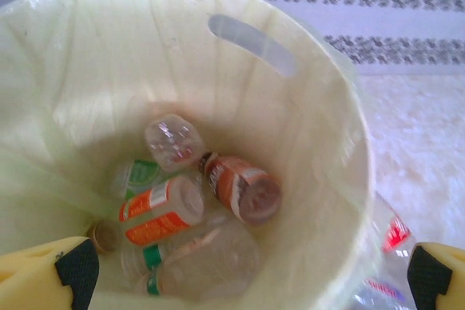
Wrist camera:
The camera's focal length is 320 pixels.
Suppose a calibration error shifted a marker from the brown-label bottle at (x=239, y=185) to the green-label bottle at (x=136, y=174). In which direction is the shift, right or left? left
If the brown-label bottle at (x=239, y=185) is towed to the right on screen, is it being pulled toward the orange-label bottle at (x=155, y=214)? no
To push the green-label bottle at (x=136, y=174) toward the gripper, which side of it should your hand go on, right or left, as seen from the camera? left
